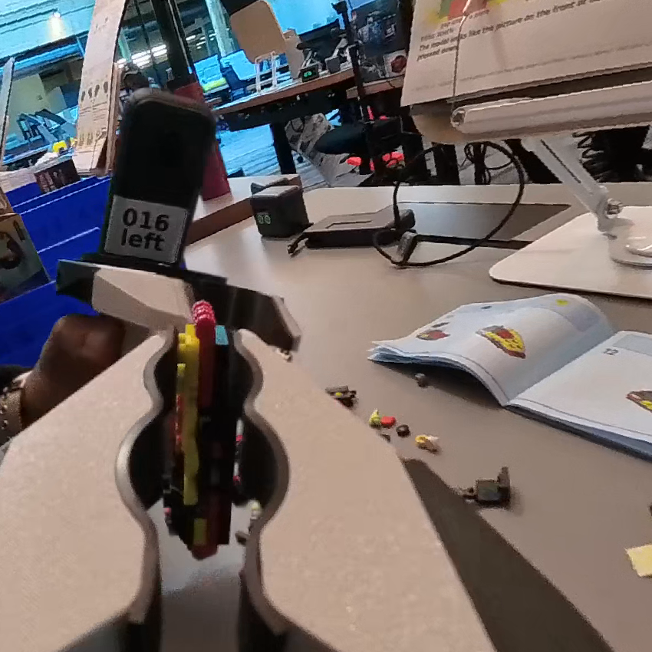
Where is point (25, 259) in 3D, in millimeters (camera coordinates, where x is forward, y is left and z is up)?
(636, 333, 71)

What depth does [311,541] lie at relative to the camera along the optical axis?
0.08 meters

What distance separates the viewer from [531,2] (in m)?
0.48

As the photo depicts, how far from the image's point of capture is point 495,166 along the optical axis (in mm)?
2805

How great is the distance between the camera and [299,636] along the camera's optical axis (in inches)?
2.59

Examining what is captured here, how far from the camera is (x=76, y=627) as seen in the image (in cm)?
6.1

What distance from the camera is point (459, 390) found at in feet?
1.40

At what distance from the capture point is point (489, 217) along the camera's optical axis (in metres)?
0.74

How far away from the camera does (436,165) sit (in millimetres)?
2834

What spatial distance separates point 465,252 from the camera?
63.9 cm
